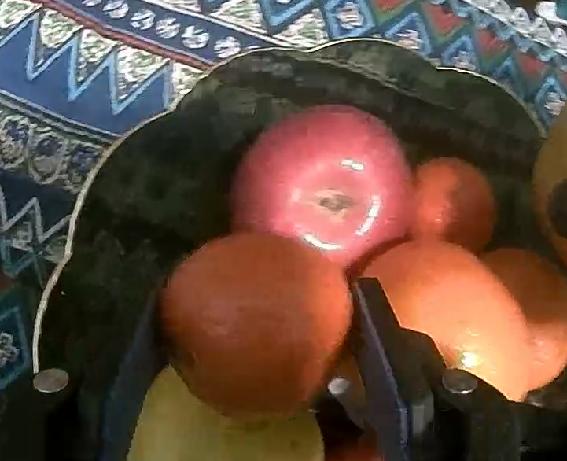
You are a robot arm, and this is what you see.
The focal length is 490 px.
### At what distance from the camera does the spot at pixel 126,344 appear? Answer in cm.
Roughly 9 centimeters

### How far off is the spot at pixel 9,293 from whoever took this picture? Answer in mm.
Roughly 173 millimeters

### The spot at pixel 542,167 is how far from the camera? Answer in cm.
Roughly 14 centimeters

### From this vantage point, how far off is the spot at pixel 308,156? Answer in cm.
Roughly 16 centimeters

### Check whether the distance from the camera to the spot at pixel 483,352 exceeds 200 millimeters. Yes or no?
No

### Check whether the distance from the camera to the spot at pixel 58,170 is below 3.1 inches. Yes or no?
No

